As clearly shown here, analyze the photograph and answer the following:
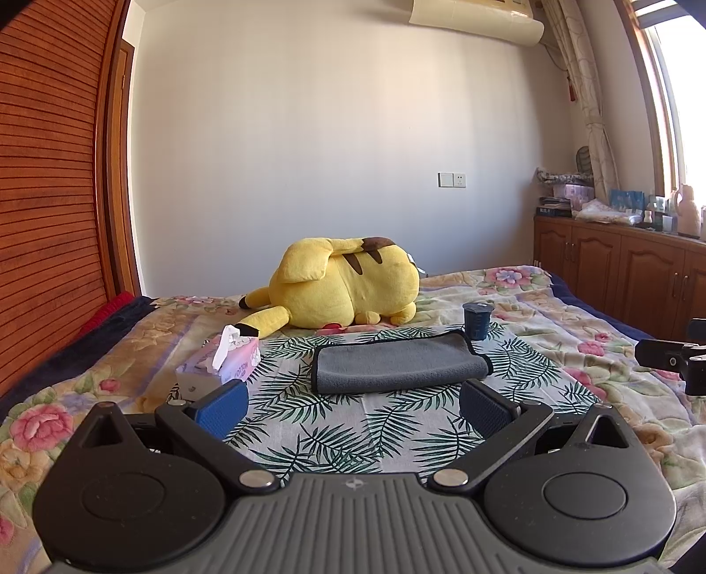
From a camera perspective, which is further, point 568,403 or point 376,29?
point 376,29

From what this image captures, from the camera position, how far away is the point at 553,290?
101.1 cm

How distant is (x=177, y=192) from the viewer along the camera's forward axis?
165.0 centimetres

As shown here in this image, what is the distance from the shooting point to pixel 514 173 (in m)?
1.779

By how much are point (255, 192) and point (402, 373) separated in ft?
5.072

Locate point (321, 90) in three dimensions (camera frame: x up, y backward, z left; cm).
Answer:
(121.9, -156.4, 19.9)

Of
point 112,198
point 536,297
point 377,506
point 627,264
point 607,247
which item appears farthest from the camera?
point 607,247

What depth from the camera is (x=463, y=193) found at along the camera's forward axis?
71.03 inches

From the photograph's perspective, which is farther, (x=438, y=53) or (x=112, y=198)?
(x=438, y=53)

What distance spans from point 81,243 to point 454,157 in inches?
73.07

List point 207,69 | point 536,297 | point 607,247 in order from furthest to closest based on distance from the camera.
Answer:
point 207,69 > point 607,247 > point 536,297

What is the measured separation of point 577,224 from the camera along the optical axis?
1.453 meters

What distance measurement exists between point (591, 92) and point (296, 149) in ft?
5.959

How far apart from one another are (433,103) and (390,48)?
17.41 inches

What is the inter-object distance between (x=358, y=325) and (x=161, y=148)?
1.696m

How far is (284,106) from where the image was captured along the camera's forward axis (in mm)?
1574

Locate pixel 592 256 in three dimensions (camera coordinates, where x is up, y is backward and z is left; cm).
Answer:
(25.6, -136.6, -122.4)

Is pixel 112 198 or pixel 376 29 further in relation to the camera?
pixel 376 29

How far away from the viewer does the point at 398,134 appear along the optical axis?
1681 mm

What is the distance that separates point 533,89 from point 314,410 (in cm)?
232.8

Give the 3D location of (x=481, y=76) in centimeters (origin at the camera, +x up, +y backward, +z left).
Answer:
(144.1, -158.0, -78.2)

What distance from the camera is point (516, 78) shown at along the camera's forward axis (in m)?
1.581

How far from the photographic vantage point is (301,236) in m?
1.807
